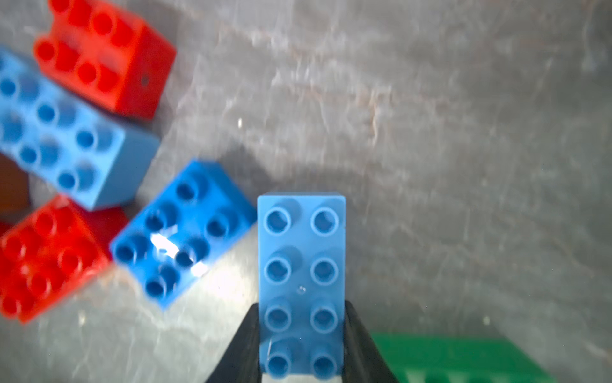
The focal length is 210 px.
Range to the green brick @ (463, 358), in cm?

8.6 cm

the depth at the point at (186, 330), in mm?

105 mm

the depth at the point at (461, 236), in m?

0.094 m

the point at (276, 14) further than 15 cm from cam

no

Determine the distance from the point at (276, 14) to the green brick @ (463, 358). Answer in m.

0.152 m

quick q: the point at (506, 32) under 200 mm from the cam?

yes

